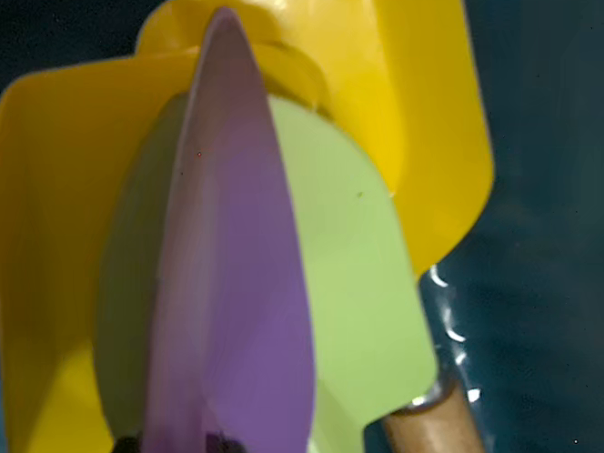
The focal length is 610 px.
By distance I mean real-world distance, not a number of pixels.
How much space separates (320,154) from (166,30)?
3.8 cm

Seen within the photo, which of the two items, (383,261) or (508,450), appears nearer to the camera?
(383,261)

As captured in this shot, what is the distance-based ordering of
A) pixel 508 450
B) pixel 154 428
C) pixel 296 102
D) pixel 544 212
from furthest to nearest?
1. pixel 508 450
2. pixel 544 212
3. pixel 296 102
4. pixel 154 428

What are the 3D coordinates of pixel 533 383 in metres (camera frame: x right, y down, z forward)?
(0.059, 0.037, 0.187)

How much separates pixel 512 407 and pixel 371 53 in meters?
0.11

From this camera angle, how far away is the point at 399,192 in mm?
148

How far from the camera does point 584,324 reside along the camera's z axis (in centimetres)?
16.5

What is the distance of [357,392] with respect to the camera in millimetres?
147

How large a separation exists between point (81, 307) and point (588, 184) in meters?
0.11

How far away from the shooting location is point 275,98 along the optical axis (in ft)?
0.36

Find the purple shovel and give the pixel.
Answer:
[226, 312]

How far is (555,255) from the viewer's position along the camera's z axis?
16.1cm

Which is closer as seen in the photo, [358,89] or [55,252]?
[55,252]

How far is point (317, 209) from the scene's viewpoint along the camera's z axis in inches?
4.82

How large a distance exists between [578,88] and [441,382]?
0.07 metres

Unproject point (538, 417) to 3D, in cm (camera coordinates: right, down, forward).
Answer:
(6.1, 4.6, 19.2)

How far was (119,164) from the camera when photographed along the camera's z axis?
0.327ft

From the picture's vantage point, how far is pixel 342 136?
0.12 m
